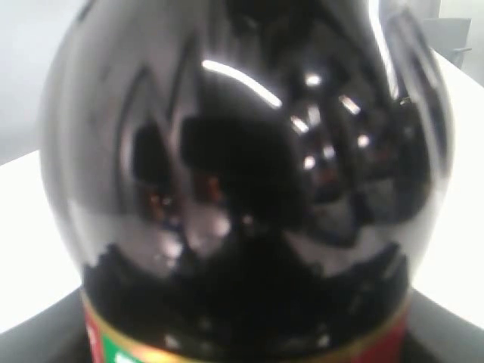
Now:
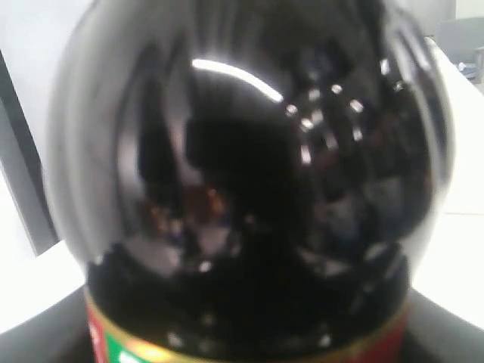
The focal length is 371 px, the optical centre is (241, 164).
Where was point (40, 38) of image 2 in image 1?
out of view
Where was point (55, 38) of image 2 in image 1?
out of view
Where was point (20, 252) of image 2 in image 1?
out of view
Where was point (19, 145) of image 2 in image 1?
out of view
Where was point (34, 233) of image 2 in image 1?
out of view
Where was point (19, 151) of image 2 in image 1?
out of view
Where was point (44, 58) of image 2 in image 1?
out of view
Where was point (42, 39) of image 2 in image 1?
out of view
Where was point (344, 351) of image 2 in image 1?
on the gripper
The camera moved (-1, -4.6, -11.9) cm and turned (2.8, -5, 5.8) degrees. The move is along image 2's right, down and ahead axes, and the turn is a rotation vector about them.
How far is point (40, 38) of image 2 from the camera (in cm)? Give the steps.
Same point in image 1: out of view, so can't triangulate
Depth by eye ≈ 84.8 cm
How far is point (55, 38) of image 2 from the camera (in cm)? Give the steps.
Same point in image 1: out of view, so can't triangulate
Depth by eye ≈ 86.9 cm
